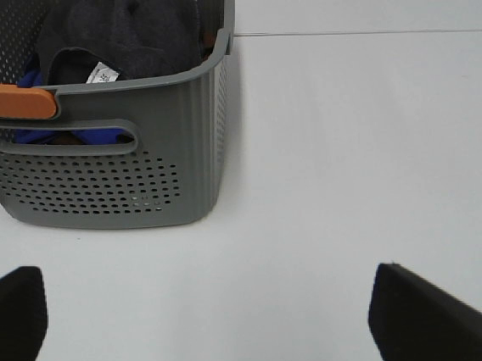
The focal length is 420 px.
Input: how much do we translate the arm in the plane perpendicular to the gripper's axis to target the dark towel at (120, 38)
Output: 9.9 cm to the left and 5.8 cm up to line up with the dark towel at (120, 38).
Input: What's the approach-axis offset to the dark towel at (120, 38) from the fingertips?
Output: That'd be 43.4 cm.
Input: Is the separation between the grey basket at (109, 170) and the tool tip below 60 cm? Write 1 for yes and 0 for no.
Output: 1
